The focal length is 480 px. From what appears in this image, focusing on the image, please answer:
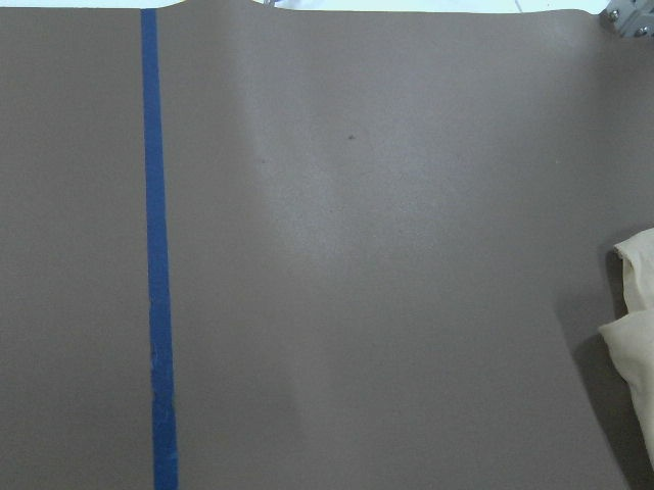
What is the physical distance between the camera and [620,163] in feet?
1.10

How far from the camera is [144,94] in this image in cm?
29.2

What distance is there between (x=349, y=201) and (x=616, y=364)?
0.17 meters

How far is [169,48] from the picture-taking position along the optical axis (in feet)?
1.02

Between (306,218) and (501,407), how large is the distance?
0.14m

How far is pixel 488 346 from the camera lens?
25.9 cm

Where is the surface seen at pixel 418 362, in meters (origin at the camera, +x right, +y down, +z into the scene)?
(0.048, 0.060, 0.249)

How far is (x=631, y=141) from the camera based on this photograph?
13.58 inches

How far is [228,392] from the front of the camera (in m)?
0.23

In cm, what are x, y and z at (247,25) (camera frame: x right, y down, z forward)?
(-5.5, -15.5, 33.0)

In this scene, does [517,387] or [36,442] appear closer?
[36,442]

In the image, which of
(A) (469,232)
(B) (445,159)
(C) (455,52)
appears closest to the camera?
(A) (469,232)

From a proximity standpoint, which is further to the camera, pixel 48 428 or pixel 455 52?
pixel 455 52

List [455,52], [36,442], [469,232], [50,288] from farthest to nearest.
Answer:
[455,52] > [469,232] > [50,288] > [36,442]

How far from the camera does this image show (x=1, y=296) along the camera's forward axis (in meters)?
0.23

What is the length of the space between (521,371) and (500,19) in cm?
27.8

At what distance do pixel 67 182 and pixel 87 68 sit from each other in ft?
0.27

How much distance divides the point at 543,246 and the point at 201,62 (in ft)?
0.81

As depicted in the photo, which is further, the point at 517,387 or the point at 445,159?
the point at 445,159

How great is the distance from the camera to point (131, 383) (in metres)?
0.22

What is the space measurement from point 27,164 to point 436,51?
280mm

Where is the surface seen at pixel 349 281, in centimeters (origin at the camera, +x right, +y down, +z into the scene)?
(1.2, 1.8, 26.2)

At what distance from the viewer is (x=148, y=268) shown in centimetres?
24.6
